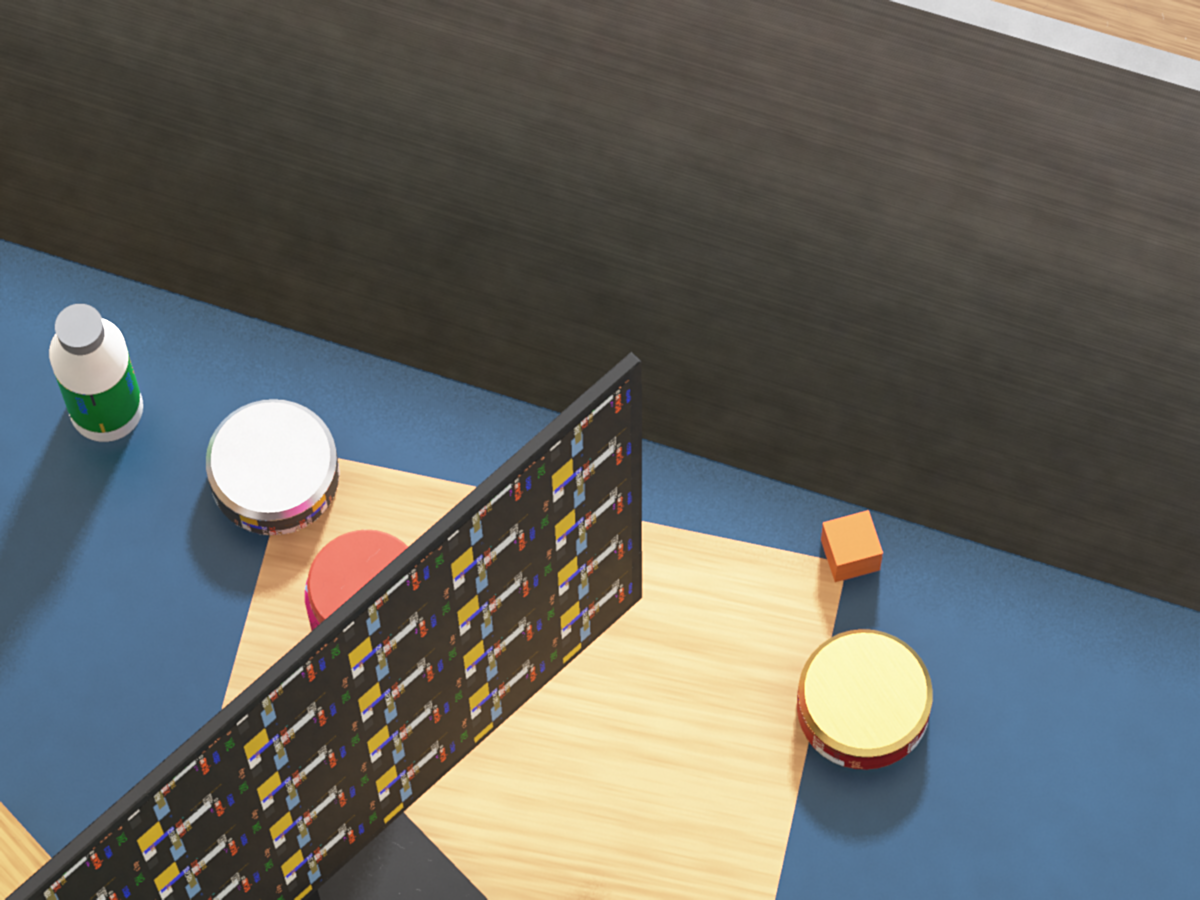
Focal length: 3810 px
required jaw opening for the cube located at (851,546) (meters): 0.04
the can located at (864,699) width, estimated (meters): 0.08
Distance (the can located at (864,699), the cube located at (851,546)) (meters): 0.11
